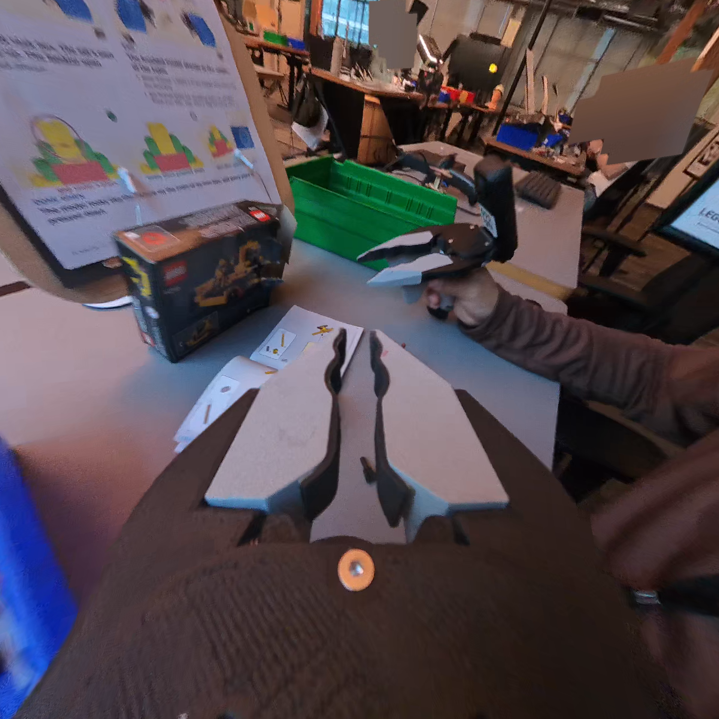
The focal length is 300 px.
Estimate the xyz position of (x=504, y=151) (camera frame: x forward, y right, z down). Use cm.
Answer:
(242.6, 117.0, -167.6)

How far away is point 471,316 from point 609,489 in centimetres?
39.5

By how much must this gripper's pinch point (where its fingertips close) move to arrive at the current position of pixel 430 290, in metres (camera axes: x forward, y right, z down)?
(0.260, 0.097, -0.080)

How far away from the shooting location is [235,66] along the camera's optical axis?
1.195 ft

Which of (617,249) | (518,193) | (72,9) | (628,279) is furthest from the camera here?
(628,279)

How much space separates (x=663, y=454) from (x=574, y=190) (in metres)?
1.408

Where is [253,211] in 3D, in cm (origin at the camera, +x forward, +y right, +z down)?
(31.1, -10.9, -15.3)

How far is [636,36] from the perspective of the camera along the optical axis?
4.786m

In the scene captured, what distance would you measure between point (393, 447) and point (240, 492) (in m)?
0.036

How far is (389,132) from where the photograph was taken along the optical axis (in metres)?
3.360

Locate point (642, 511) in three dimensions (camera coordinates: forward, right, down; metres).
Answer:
(0.274, 0.257, 0.138)

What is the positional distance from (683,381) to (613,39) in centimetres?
785.7

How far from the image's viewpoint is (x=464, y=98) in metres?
4.518

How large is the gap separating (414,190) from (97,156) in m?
0.514

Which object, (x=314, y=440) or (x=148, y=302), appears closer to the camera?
(x=314, y=440)

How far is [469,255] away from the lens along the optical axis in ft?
1.155

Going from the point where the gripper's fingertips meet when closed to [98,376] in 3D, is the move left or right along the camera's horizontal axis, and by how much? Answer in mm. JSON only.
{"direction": "left", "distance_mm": 243}

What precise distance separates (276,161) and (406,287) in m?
0.271

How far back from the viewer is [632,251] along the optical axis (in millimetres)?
1137

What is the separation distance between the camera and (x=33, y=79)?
0.736 ft

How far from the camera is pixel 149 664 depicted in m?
0.041

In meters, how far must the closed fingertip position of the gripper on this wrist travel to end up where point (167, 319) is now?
0.205

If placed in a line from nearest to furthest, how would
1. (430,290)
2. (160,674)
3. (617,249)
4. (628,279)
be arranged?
1. (160,674)
2. (430,290)
3. (617,249)
4. (628,279)

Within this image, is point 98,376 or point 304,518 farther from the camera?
point 98,376

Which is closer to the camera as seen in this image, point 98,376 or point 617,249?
point 98,376

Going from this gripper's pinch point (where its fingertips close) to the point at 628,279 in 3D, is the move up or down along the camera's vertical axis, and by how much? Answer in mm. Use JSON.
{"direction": "up", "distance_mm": 738}

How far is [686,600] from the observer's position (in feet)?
0.705
